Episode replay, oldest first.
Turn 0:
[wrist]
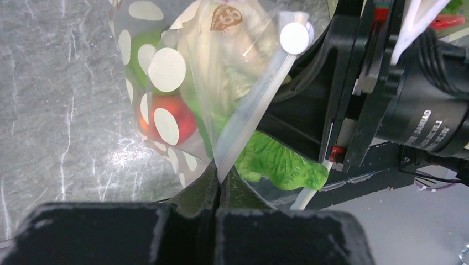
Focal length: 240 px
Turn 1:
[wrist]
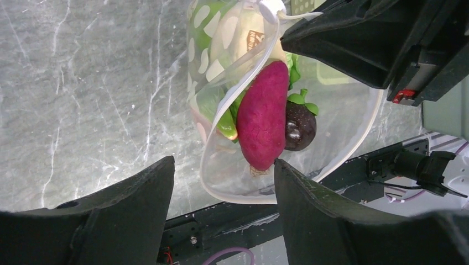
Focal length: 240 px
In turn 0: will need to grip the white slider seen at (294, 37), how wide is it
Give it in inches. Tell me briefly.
Roughly 0.6 inches.
